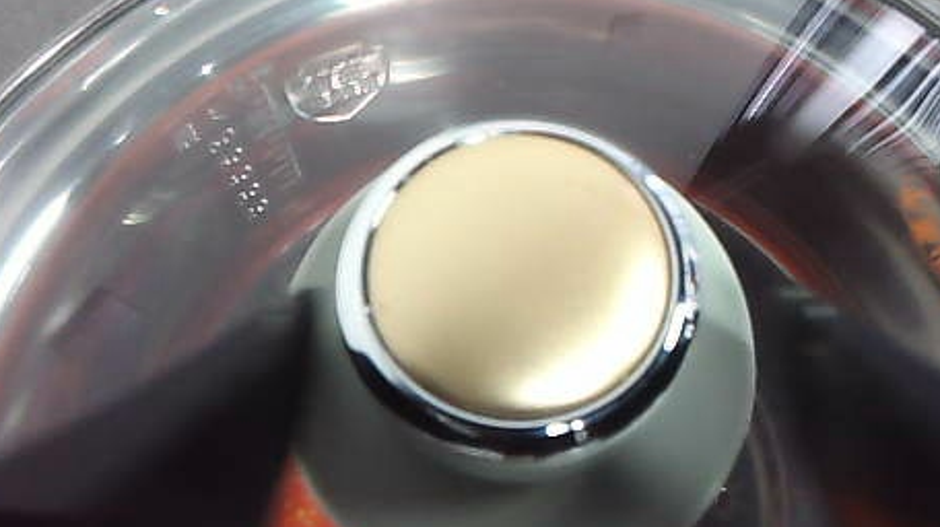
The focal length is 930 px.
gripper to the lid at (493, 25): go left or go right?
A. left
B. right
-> A. left
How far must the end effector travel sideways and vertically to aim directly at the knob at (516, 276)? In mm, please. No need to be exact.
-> left: 4 millimetres / up: 10 millimetres
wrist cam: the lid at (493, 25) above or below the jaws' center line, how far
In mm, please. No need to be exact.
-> up: 16 millimetres
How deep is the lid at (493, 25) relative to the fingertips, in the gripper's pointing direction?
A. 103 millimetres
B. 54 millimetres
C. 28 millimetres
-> A. 103 millimetres
